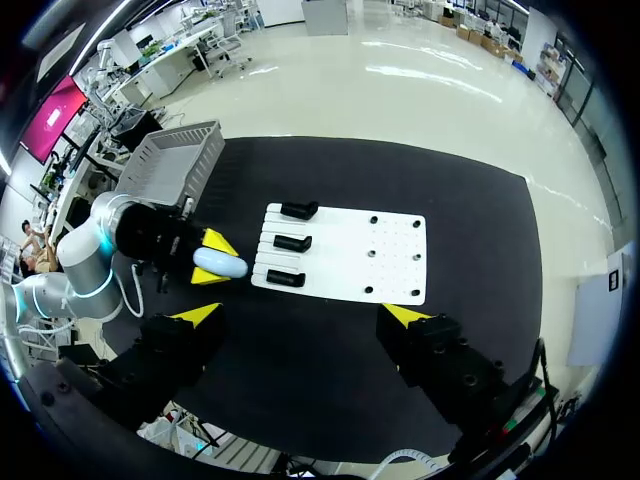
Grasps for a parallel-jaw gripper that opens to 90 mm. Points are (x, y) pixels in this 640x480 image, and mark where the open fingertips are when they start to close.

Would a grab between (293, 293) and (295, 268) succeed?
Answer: Yes

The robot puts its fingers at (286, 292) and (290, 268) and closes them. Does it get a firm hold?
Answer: Yes

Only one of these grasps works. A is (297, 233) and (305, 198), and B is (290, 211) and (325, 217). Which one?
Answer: A

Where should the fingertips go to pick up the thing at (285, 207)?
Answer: [[280, 215], [323, 212]]

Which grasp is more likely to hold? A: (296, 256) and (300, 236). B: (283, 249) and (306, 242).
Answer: A

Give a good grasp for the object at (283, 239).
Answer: [[292, 257], [296, 234]]

